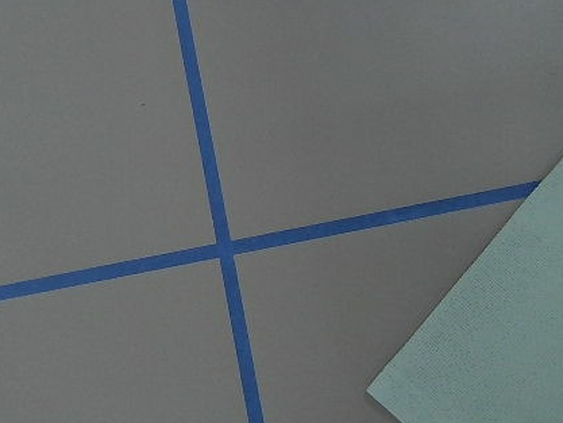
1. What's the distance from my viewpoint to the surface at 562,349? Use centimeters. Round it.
43 centimeters.
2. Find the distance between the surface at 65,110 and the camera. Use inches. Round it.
18 inches.
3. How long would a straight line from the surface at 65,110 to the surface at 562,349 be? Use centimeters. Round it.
38 centimeters.
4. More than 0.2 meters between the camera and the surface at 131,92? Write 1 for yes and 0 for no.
1
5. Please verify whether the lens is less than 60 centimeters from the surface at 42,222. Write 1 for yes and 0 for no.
1
